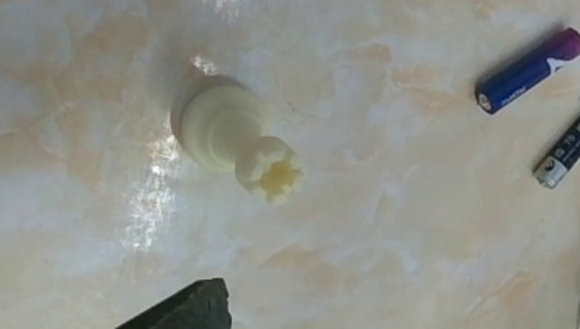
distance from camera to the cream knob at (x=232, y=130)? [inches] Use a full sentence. Looking through the camera, the cream knob at (x=232, y=130) is about 7.4in away.
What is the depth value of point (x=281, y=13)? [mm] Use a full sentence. The camera is separated from point (x=281, y=13) by 198mm.
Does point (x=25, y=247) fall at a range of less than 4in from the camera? nope
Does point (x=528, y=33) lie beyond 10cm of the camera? yep
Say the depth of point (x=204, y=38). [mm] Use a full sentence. The distance between the lens and point (x=204, y=38) is 192mm.
